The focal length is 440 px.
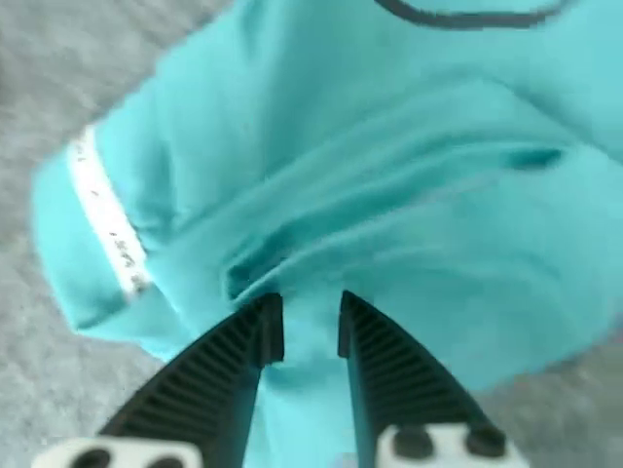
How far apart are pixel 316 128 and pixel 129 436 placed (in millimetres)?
83

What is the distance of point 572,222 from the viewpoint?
0.399 feet

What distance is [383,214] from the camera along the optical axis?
0.407 ft

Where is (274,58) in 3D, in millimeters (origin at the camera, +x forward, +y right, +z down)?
(110, -7, -43)

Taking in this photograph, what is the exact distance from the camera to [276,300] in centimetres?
12.6

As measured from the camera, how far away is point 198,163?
118mm

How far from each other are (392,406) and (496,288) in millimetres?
59

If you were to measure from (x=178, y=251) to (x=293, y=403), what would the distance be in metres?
0.059

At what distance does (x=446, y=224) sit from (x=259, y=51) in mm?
68

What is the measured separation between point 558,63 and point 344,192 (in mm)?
64

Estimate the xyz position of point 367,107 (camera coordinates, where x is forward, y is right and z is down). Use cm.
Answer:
(11.8, 1.7, -3.3)

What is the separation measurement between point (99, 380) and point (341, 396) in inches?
3.27

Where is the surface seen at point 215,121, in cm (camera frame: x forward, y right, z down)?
(11.6, -2.3, -2.8)

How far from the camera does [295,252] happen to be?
126 millimetres

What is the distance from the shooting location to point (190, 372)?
0.096 metres

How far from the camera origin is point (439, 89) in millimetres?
117

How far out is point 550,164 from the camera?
12.0cm

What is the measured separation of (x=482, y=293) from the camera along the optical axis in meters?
0.128
